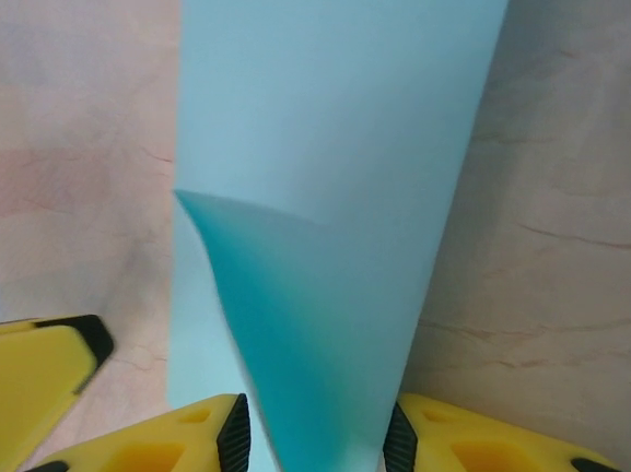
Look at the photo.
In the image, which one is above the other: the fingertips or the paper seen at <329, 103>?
The paper seen at <329, 103>
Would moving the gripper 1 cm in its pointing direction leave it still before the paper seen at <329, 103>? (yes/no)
Yes
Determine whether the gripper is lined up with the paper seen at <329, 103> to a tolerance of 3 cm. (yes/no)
No
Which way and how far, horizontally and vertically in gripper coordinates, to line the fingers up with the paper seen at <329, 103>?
0.3 cm right and 6.1 cm up
